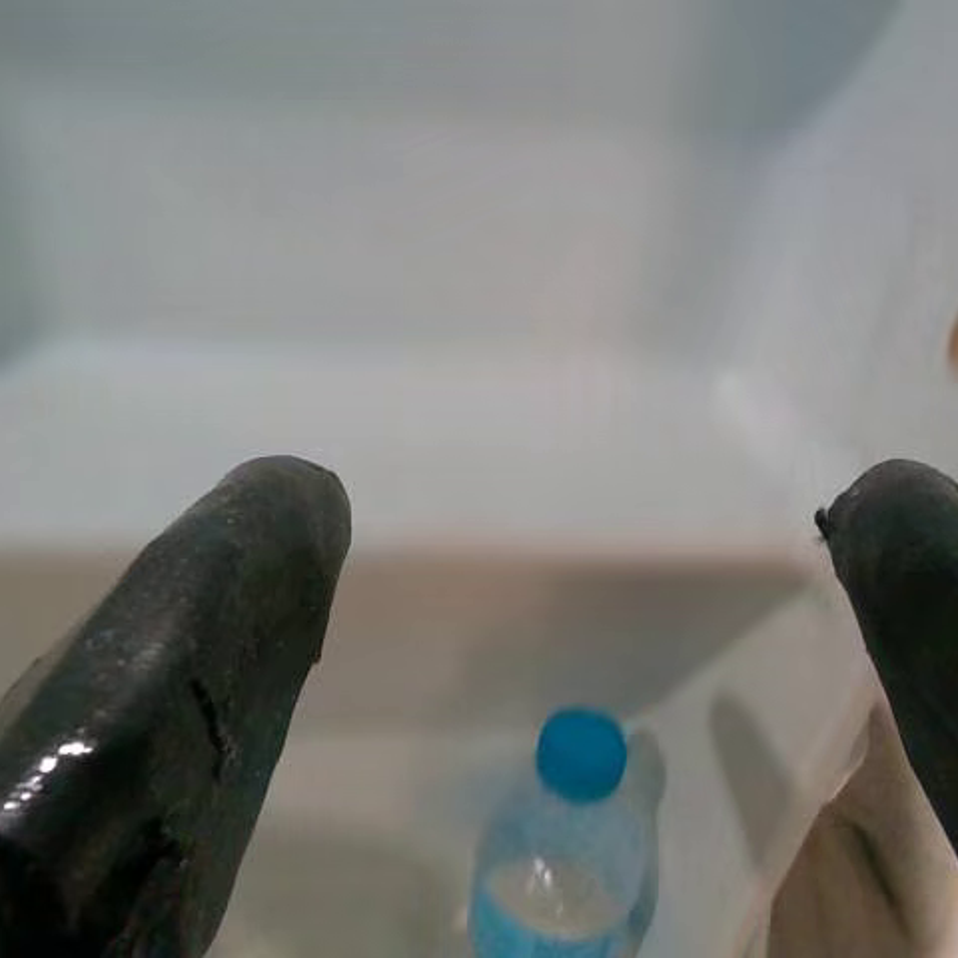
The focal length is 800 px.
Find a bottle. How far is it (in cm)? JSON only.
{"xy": [569, 849], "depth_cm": 24.0}
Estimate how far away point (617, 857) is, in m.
0.243
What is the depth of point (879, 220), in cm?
15.6
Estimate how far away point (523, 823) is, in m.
0.248
